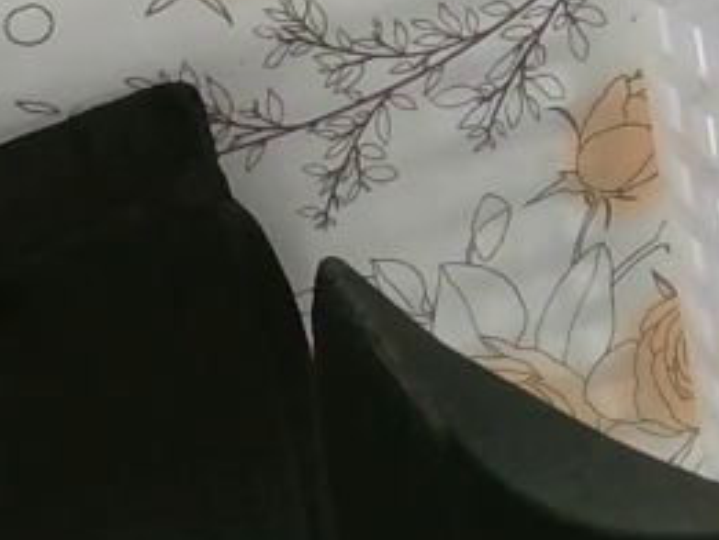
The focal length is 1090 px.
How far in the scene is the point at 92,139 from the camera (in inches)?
5.75

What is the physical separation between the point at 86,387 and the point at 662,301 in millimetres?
90

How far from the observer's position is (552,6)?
0.161 meters

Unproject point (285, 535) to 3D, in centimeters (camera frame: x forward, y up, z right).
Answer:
(17.4, -4.1, -1.2)

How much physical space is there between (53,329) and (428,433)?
8.0 centimetres

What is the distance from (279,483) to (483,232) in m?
0.049

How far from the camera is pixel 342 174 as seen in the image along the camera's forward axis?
0.522 ft

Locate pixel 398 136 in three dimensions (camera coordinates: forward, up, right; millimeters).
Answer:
(160, 19, 5)

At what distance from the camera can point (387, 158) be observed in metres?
0.160

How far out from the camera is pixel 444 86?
0.523 ft

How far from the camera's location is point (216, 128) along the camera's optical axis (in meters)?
0.151

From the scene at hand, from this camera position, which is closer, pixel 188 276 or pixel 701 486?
pixel 701 486

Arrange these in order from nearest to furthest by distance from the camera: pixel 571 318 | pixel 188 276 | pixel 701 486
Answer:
pixel 701 486, pixel 188 276, pixel 571 318

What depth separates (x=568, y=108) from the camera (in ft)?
0.546

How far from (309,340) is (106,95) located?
48 millimetres

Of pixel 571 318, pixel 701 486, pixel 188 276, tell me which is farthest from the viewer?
pixel 571 318

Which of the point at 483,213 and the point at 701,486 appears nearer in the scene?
the point at 701,486

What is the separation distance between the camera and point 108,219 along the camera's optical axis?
5.95 inches

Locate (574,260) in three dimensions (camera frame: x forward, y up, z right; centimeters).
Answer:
(17.5, 0.2, 3.2)

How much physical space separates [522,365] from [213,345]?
4.9cm

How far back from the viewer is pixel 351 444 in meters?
0.122

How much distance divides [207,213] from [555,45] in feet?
0.184
